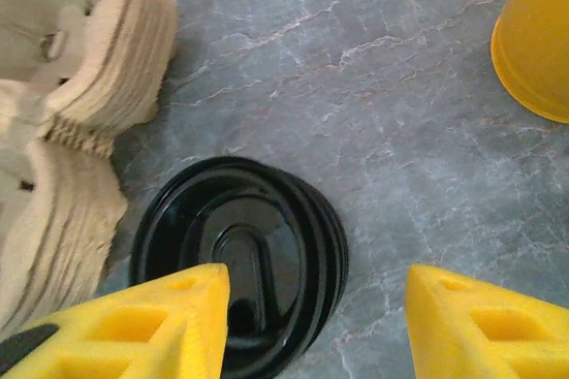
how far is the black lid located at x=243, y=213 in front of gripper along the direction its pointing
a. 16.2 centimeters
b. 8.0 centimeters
b
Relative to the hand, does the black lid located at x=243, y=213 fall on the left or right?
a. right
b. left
b
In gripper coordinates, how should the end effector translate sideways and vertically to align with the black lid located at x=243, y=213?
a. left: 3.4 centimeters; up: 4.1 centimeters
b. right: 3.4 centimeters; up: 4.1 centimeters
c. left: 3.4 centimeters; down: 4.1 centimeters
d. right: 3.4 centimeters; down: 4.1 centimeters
c
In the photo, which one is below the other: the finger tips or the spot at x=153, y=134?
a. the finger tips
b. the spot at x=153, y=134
a
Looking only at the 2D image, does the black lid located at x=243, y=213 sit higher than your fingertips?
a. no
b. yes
b
